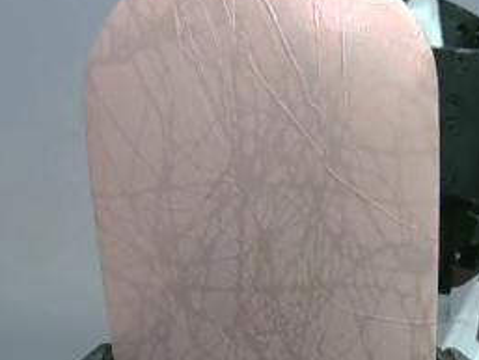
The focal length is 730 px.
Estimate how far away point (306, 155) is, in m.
0.115
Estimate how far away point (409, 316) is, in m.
0.125
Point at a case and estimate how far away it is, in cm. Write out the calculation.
Position in the image: (267, 308)
Opposite edges: (110, 322), (435, 322)
Apparent size = 435 - 110 = 325 px
Actual size ≈ 5.8 cm
Distance from the camera = focal length · actual size / apparent size = 730 · 5.8 / 325 = 13.0 cm
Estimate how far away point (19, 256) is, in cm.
84.1
